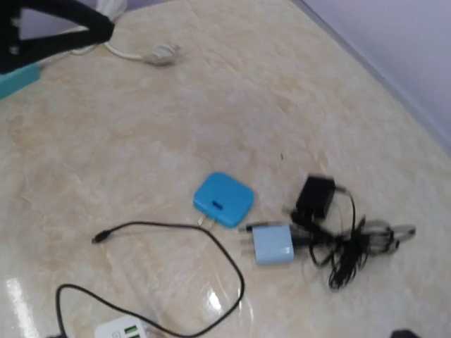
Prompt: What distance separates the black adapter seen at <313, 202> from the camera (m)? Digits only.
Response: 0.42

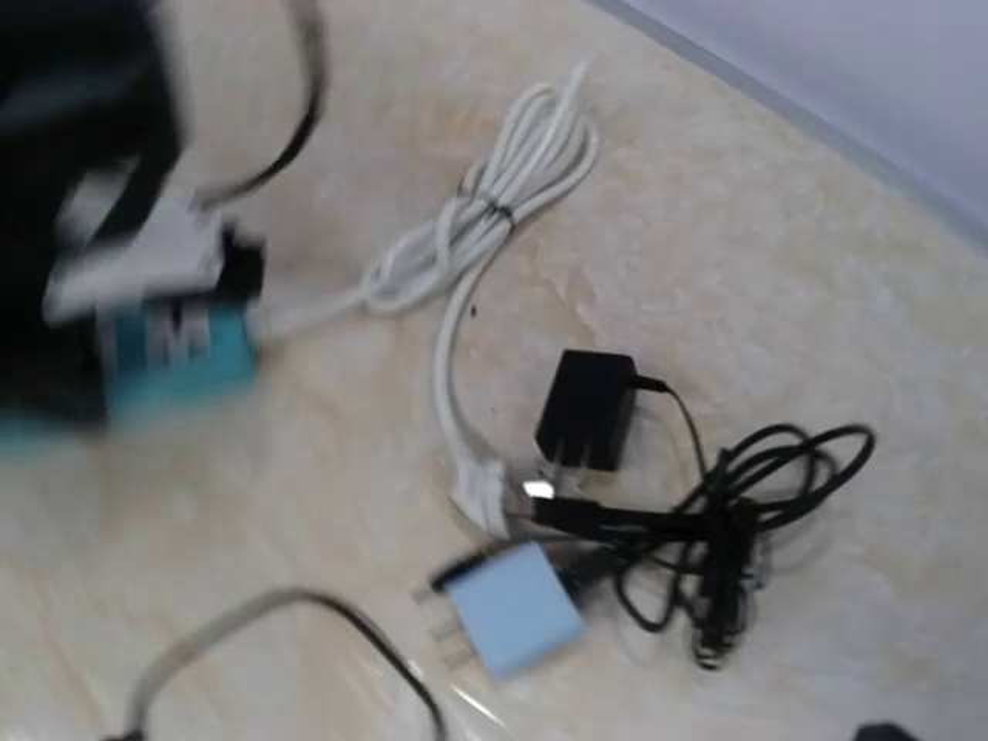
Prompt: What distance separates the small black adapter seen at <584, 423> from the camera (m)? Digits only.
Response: 0.34

